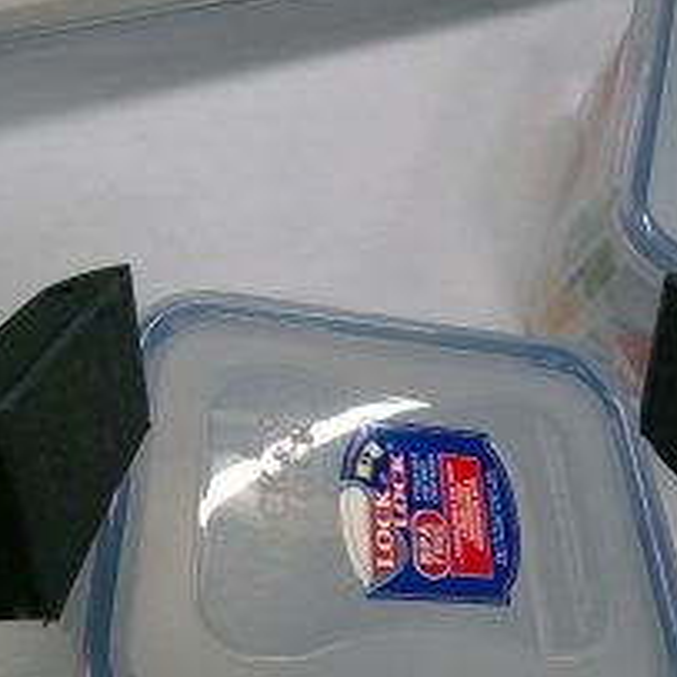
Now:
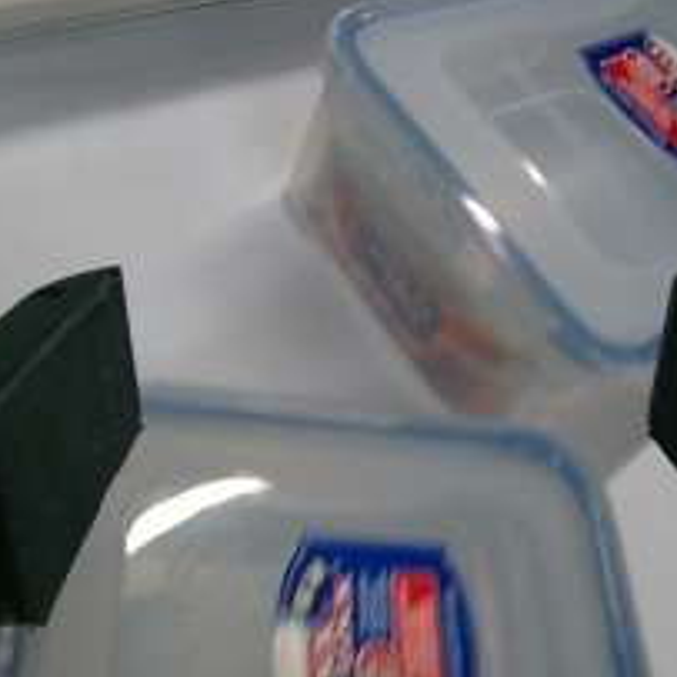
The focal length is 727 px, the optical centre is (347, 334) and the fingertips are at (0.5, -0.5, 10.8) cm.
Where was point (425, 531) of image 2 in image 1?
[467, 424]
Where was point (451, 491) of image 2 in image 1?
[489, 392]
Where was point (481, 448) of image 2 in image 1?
[516, 358]
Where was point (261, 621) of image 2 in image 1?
[328, 484]
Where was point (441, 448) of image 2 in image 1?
[480, 356]
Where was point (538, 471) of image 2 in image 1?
[568, 381]
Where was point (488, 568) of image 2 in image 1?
[524, 457]
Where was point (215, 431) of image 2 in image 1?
[276, 332]
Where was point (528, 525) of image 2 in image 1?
[560, 423]
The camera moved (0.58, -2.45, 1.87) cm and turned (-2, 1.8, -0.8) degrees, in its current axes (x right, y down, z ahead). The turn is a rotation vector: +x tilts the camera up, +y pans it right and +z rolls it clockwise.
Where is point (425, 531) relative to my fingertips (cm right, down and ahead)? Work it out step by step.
In image 1: (467, 424)
Lens distortion: small
With the camera's turn undone = (467, 424) rotated by (2, -1.8, 0.8) degrees = (442, 399)
Shift in y = 399 - 531 = -132 px
Pixels from centre = 399 - 334 = 65 px
Depth = (focal length * move down - pixels from centre * move ahead) / shift = (727 * (-2.45) - 65 * 1.87) / (-132) = (-1781.15 - 121.55) / (-132) = -1902.7 / (-132) = 14.4 cm
Right of the camera = (x - centre x) * depth / focal length = (425 - 347) * 14.4 / 727 = 1.5 cm
Down from the camera = (y - centre y) * depth / focal length = (531 - 334) * 14.4 / 727 = 3.9 cm
Offset = (right, down, depth) - fingertips = (1.5, 3.9, 14.4) - (0.5, -0.5, 10.8) = (1.0, 4.4, 3.6) cm
Between the fingers? no
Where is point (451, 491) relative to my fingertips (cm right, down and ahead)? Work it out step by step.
In image 1: (489, 392)
Lens distortion: small
With the camera's turn undone = (489, 392) rotated by (2, -1.8, 0.8) degrees = (464, 368)
Shift in y = 368 - 491 = -123 px
Pixels from centre = 368 - 334 = 34 px
Depth = (focal length * move down - pixels from centre * move ahead) / shift = (727 * (-2.45) - 34 * 1.87) / (-123) = (-1781.15 - 63.58) / (-123) = -1844.73 / (-123) = 15.0 cm
Right of the camera = (x - centre x) * depth / focal length = (451 - 347) * 15.0 / 727 = 2.1 cm
Down from the camera = (y - centre y) * depth / focal length = (491 - 334) * 15.0 / 727 = 3.2 cm
Offset = (right, down, depth) - fingertips = (2.1, 3.2, 15.0) - (0.5, -0.5, 10.8) = (1.6, 3.7, 4.2) cm
Between the fingers? no
